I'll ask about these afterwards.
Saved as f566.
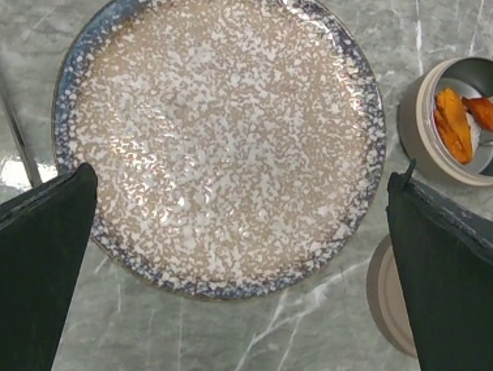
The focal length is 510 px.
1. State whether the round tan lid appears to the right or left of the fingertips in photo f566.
right
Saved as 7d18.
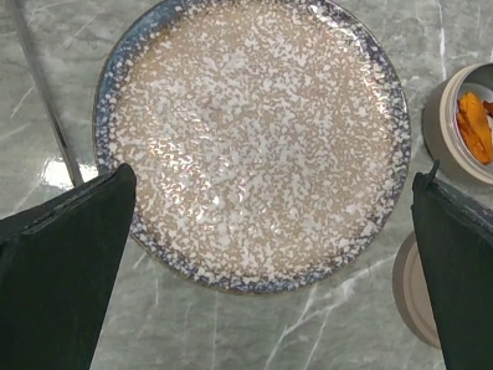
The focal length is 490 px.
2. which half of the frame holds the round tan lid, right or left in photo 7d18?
right
